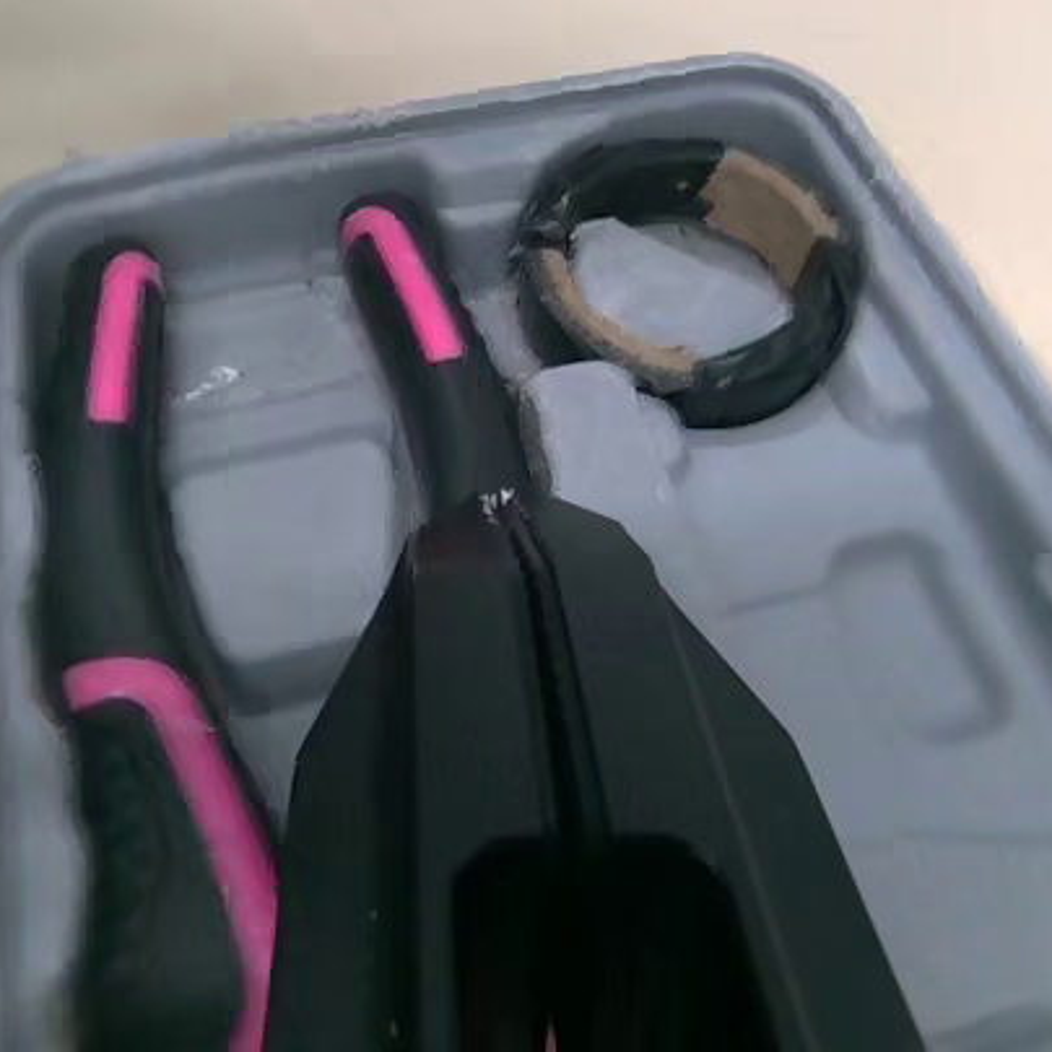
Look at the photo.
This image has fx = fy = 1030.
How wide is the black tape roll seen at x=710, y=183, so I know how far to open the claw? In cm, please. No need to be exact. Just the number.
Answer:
4
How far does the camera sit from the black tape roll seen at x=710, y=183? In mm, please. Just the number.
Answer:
143
